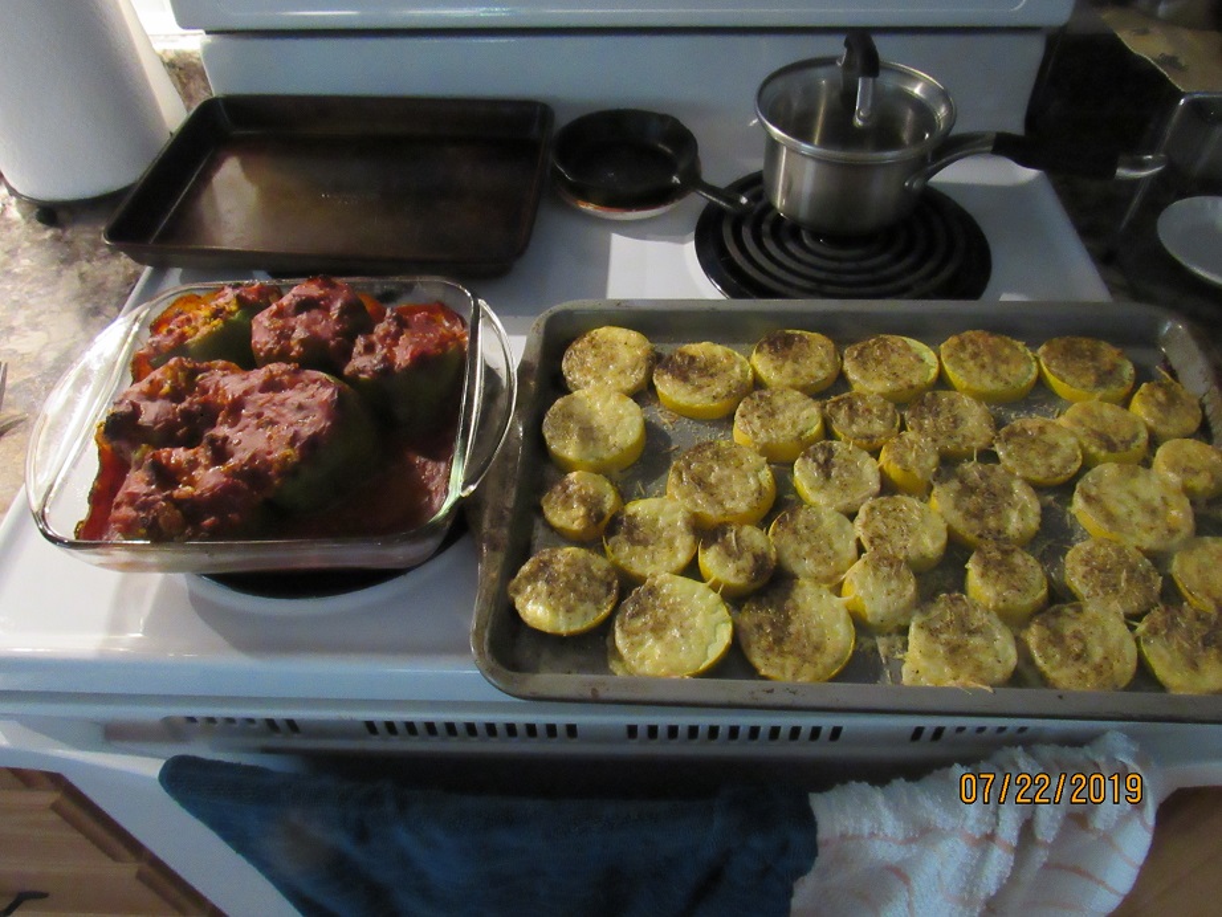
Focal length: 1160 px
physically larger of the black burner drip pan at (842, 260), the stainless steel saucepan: stainless steel saucepan
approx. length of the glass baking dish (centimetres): 30.2
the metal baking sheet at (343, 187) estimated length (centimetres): 35.2
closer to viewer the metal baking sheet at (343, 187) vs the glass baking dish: glass baking dish
